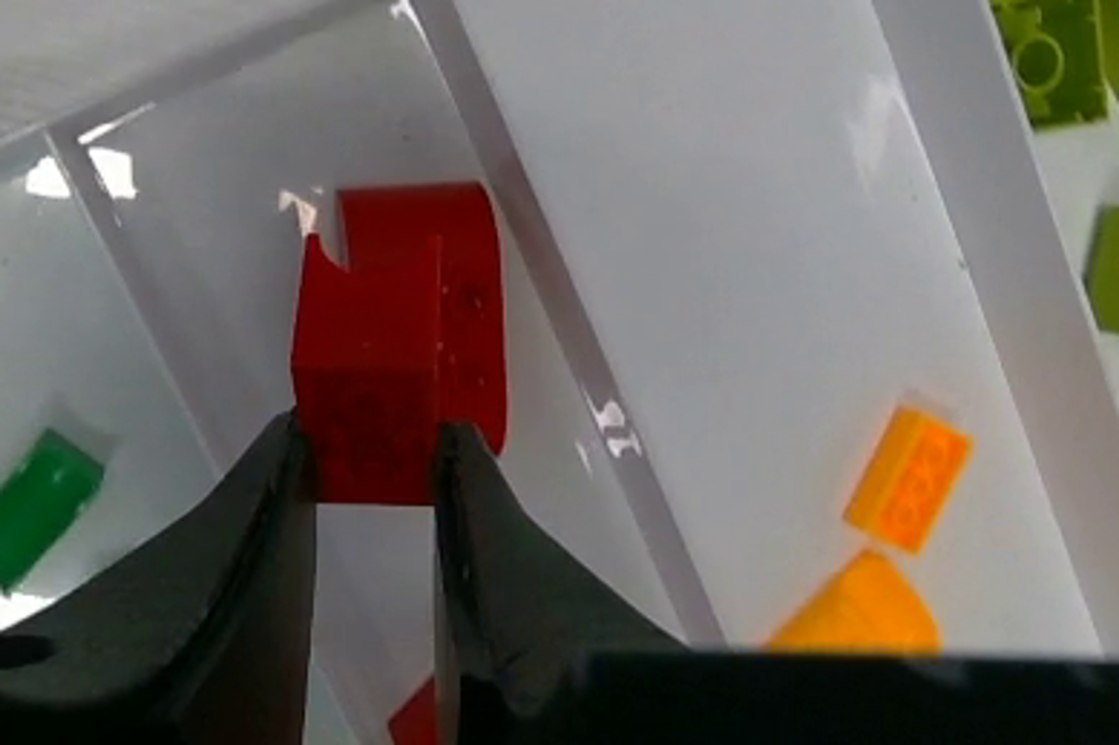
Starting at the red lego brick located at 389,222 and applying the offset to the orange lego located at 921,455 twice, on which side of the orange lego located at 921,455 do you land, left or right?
Right
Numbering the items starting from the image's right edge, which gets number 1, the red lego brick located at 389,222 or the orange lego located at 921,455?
The orange lego
